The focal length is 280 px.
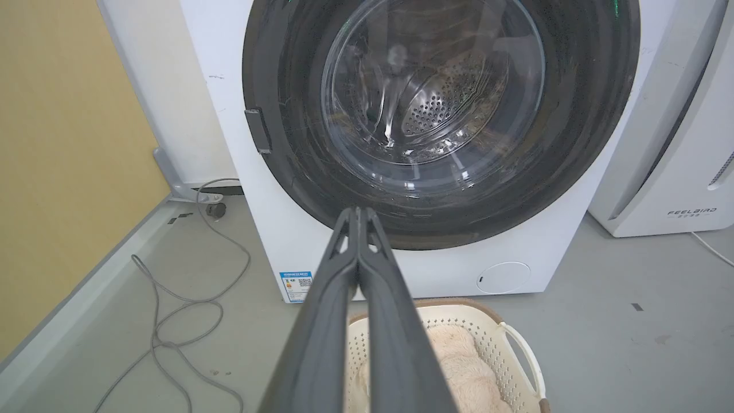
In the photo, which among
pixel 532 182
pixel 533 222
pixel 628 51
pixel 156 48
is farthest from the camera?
pixel 156 48

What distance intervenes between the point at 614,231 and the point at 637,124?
11.77 inches

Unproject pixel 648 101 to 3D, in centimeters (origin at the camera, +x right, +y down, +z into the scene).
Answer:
(67.9, -23.6, 62.5)

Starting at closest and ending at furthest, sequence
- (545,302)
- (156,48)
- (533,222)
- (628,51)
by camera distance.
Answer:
(628,51), (533,222), (545,302), (156,48)

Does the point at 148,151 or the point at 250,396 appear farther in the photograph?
the point at 148,151

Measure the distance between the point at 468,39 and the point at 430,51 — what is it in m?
0.052

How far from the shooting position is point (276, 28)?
0.315 m

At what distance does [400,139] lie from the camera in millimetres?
468

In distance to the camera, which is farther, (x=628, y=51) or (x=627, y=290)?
(x=627, y=290)

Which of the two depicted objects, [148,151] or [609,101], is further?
[148,151]

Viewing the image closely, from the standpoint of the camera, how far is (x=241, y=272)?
796 mm

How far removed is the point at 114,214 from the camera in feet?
2.655

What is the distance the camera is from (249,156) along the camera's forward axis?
1.424 ft

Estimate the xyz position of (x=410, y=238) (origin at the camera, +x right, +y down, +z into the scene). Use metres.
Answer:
(0.083, 0.067, 0.485)

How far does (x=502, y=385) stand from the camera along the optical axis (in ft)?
1.442

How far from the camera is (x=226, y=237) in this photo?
924 mm

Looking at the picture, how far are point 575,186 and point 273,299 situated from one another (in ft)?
2.281

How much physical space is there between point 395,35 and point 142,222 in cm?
98.4

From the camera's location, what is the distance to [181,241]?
0.938 m

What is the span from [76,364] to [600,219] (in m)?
1.432

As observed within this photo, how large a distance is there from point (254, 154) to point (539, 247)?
0.555m

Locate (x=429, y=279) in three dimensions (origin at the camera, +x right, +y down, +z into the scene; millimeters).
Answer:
(143, 171, 605)

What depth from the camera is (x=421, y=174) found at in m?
0.488
